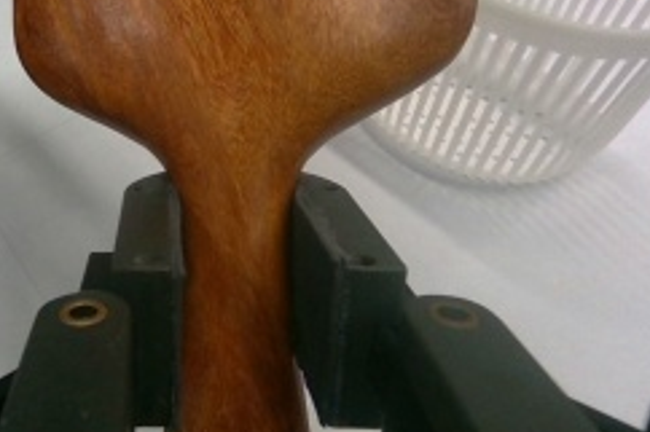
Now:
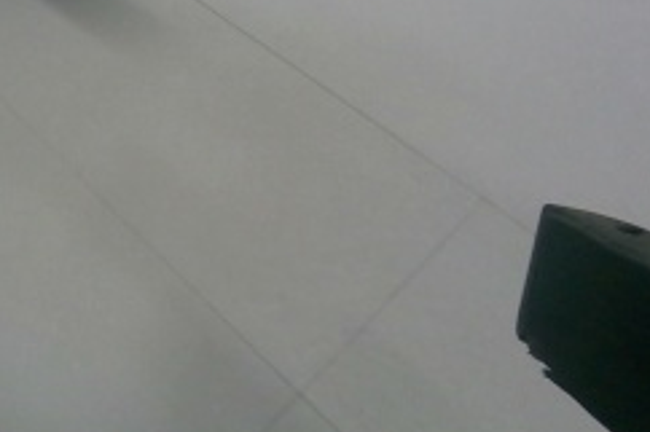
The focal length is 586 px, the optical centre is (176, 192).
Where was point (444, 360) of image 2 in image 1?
out of view
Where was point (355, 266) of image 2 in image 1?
out of view
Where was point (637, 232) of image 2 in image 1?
on the gripper
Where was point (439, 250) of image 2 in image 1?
out of view
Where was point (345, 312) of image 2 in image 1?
out of view
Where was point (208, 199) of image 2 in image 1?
out of view
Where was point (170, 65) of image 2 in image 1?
hidden
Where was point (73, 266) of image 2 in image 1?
out of view
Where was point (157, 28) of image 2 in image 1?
hidden
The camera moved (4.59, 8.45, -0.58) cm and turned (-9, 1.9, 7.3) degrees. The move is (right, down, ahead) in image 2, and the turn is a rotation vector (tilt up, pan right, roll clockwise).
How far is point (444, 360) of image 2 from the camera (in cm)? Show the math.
Match in image 1: out of view, so can't triangulate
Depth by eye ≈ 17.7 cm
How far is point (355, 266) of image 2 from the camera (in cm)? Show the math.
Match in image 1: out of view, so can't triangulate
Depth by eye ≈ 19.4 cm
